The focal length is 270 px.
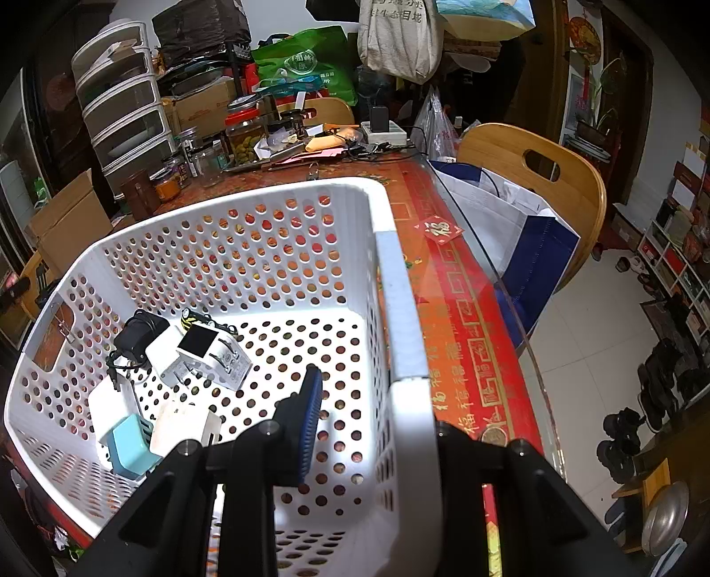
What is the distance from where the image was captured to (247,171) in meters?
0.567

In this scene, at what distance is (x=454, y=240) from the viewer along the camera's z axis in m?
0.318

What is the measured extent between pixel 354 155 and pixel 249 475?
1.974ft

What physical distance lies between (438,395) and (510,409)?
2.48 inches

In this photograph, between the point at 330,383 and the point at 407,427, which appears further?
the point at 330,383

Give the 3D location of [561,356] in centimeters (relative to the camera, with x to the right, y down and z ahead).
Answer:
(97.7, 24.1, 98.1)

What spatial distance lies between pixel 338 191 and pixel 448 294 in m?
0.155

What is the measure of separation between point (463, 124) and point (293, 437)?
90.9cm

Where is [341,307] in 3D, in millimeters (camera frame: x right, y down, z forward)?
(-10, 3, 240)

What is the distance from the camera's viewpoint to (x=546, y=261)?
0.406 meters

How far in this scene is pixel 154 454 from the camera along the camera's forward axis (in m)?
0.141

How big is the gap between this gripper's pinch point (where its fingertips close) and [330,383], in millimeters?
73

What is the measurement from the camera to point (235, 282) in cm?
22.7

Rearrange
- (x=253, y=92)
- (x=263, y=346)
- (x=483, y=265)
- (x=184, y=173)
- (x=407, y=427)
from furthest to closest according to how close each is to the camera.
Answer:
(x=253, y=92) → (x=184, y=173) → (x=483, y=265) → (x=263, y=346) → (x=407, y=427)

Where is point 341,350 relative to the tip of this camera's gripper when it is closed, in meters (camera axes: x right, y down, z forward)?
(-0.010, 0.001, 0.087)

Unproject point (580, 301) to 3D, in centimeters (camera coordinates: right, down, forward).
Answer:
(131.1, -1.8, 116.2)

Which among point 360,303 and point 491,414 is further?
point 360,303

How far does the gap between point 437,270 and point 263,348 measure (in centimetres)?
19.3

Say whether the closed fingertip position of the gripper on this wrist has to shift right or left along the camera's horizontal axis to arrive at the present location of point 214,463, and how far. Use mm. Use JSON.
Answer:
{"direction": "left", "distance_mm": 44}

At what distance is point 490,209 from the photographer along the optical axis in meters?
0.417

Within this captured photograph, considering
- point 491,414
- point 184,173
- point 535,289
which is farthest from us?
point 184,173

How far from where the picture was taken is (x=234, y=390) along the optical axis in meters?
0.195

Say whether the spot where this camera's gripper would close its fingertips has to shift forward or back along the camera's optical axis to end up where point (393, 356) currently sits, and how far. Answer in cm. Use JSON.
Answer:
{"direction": "back", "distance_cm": 5.1}

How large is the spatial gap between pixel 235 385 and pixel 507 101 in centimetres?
121.3

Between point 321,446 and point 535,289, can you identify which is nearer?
point 321,446

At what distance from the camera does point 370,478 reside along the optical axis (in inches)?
5.83

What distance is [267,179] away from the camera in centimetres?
51.3
